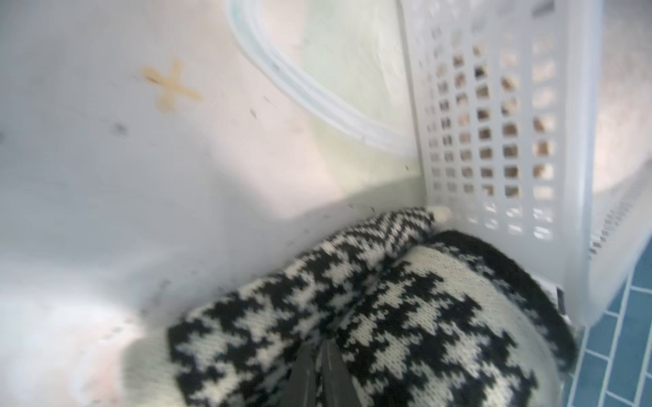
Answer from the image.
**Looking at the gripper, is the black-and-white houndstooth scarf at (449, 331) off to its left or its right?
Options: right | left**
right

